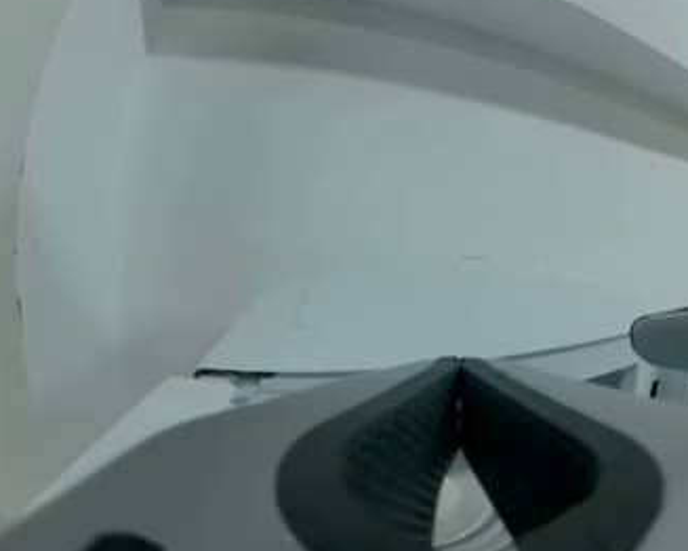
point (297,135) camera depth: 477 mm
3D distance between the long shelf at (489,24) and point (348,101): 310 mm
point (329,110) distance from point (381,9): 216 mm
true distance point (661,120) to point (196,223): 1079 mm
